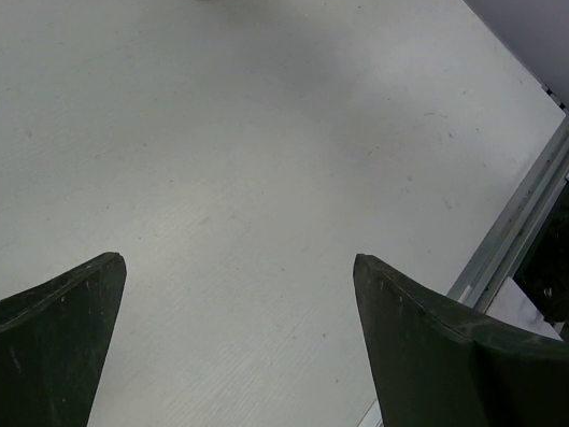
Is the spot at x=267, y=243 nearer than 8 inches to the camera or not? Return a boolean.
false
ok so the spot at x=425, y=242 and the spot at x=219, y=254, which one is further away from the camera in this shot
Probably the spot at x=425, y=242.
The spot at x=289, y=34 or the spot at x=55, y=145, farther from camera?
Probably the spot at x=289, y=34.
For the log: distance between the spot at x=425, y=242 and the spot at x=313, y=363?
I get 7.1 inches.
